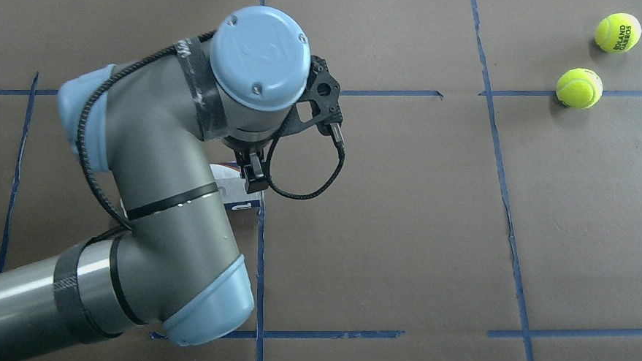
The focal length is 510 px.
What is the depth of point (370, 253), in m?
0.796
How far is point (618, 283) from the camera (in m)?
0.789
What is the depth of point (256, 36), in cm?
37.8
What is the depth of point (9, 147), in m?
0.855
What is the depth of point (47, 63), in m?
0.913
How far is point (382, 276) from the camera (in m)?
0.788
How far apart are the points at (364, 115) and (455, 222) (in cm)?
23.3
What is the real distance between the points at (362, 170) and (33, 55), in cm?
62.1
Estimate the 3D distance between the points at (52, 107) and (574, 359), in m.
0.919
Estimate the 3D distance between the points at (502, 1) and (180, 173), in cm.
83.2
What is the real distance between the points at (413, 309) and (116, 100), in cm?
58.0
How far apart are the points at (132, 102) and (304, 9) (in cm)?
65.3
